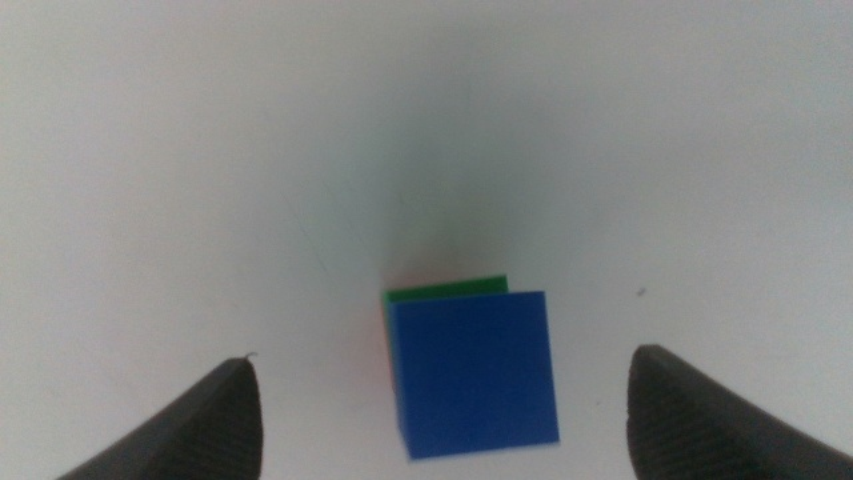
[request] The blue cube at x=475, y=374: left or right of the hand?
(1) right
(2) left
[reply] 1
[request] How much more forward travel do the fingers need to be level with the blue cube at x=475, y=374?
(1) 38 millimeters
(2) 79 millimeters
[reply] 2
